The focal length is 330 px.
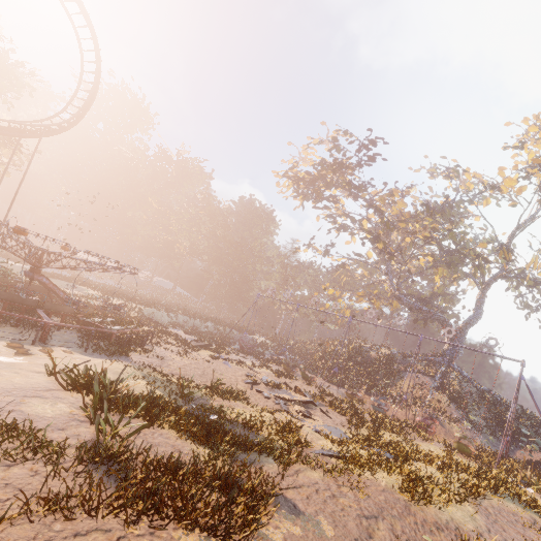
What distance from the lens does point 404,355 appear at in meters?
34.2

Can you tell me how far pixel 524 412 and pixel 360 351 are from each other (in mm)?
14517

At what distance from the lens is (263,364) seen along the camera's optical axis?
27.1m

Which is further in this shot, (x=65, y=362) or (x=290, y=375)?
(x=290, y=375)

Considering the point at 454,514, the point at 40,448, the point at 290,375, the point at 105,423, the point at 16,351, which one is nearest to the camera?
the point at 40,448

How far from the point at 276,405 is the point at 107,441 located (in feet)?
34.6

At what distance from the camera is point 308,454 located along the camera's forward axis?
9.86 metres

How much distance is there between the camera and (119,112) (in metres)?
73.9

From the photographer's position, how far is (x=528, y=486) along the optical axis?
44.6 ft

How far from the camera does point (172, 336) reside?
86.5 ft

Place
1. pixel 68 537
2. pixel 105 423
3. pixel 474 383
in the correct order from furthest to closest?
pixel 474 383 → pixel 105 423 → pixel 68 537

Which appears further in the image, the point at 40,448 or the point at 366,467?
the point at 366,467

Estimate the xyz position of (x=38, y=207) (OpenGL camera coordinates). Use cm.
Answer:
(-4745, 1292, -6887)

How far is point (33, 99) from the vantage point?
60207 mm

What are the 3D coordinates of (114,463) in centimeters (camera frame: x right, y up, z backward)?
(-294, -363, -619)

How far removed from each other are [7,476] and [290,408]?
12.7 meters

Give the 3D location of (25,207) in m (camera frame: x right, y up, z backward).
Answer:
(-49.65, 12.78, -68.15)

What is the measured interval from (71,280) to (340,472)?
36420 mm

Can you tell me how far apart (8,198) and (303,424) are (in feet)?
256

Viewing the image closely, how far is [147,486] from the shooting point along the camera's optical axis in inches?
243

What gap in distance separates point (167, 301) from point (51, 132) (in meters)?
34.6

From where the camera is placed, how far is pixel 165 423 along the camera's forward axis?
9.09 meters
